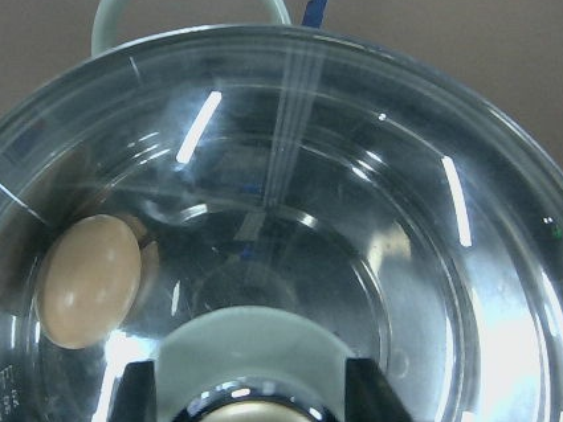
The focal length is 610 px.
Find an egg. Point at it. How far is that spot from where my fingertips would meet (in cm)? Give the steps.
Where the fingertips would meet: at (250, 397), depth: about 16.0 cm
Egg: at (90, 270), depth: about 25.2 cm
Ahead = object depth - fingertip depth = 25.2 - 16.0 = 9.2 cm
Right of the fingertips: about -6.0 cm
Down from the fingertips: about -1.8 cm
Straight-line distance = sqrt(ahead^2 + right^2 + down^2) = sqrt(9.2^2 + (-6.0)^2 + (-1.8)^2) = 11.1 cm
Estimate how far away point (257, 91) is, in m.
0.220
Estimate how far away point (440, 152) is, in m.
0.206
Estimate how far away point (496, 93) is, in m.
0.324
